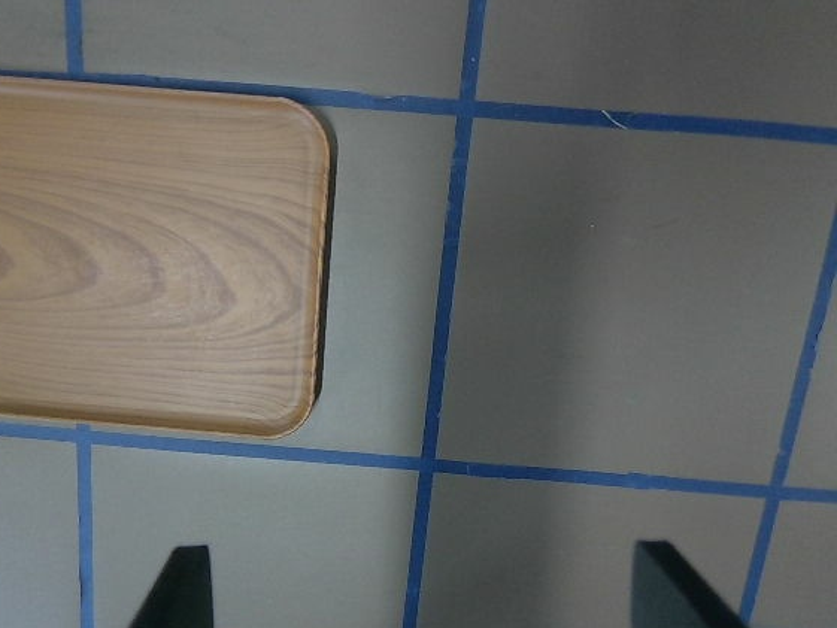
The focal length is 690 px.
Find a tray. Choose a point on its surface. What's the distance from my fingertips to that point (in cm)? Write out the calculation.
Where the fingertips would meet: pixel (417, 560), depth ≈ 16.0 cm
Tray: pixel (102, 251), depth ≈ 45.6 cm
Forward = object depth − fingertip depth = 45.6 − 16.0 = 29.6 cm
Right of the fingertips ≈ -18.4 cm
Down from the fingertips ≈ -9.8 cm
Total distance = √(forward² + right² + down²) = √(29.6² + (-18.4)² + (-9.8)²) = 36.2 cm
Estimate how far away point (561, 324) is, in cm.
45.9
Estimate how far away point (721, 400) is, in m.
0.467
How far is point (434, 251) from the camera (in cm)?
45.0
